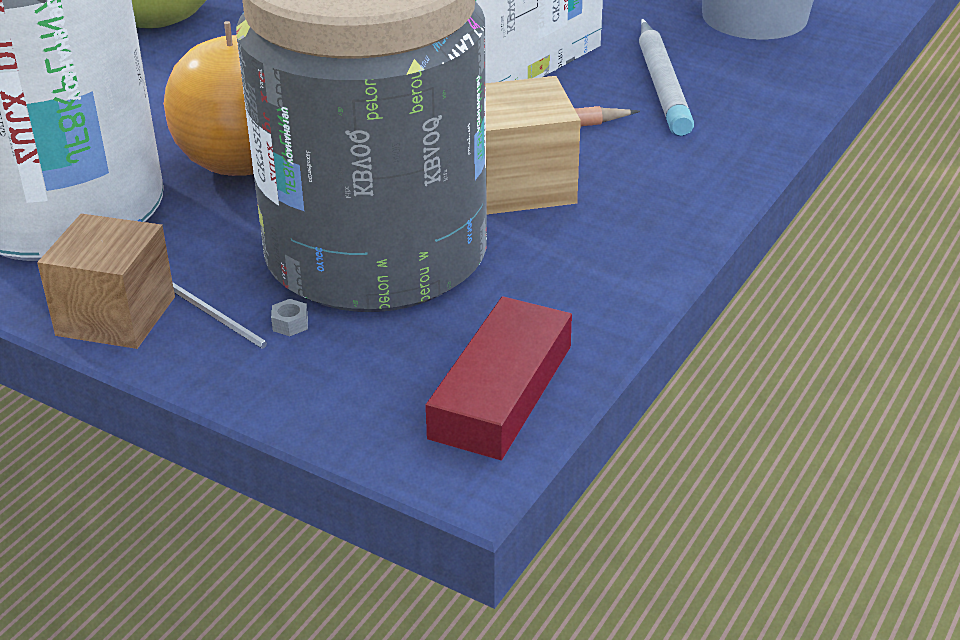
**Question:** Estimate depth: the marker at column 665, row 81. Report lengths in inches. Reply in plain English.
**Answer:** Around 25.6 in.

**Question:** Would you say the block at column 499, row 378 is wider than 1.7 in?
**Answer:** No.

**Question:** How far off is the block at column 499, row 378 from whoever took this picture (inches)? Reply in plain English.
**Answer:** The depth is 18.4 in.

